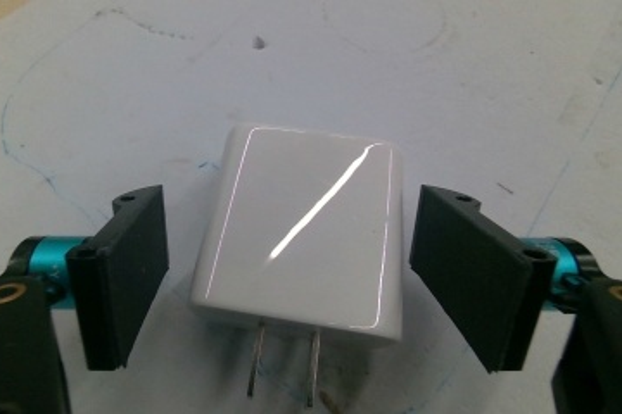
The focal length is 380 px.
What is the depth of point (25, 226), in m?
0.116
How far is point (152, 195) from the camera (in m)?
0.092
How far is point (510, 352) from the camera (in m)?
0.065
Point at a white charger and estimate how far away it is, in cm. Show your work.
Location: (299, 266)
Edge pixels: (201, 255), (400, 280)
Size in pixels = √((400 - 201)² + (280 - 255)²) = 201 px
Actual size ≈ 4.4 cm
Distance = focal length × actual size / size in pixels = 380 × 4.4 / 201 = 8.3 cm
